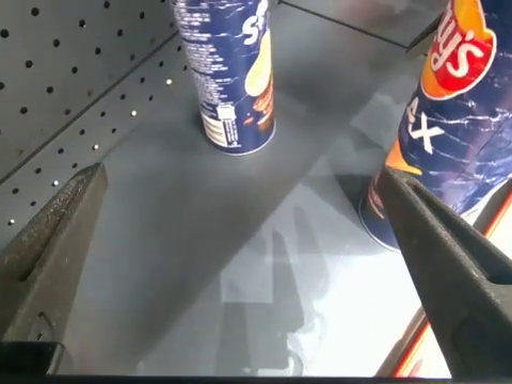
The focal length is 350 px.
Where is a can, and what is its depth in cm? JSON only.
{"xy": [222, 25], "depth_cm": 20.0}
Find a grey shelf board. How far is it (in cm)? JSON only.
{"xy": [241, 283], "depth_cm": 25.6}
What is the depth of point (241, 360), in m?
0.231
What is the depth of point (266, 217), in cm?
27.9
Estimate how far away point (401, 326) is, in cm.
22.7
